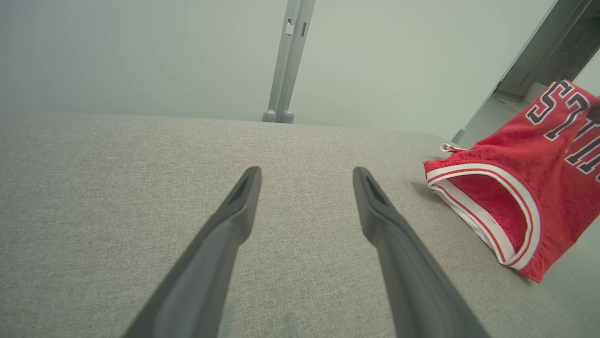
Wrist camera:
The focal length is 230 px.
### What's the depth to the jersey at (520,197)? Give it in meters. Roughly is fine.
0.27

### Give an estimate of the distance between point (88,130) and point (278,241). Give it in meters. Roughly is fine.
0.27

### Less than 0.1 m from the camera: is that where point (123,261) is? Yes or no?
no

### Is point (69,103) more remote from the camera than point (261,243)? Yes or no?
yes

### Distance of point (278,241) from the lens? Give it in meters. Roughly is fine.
0.22

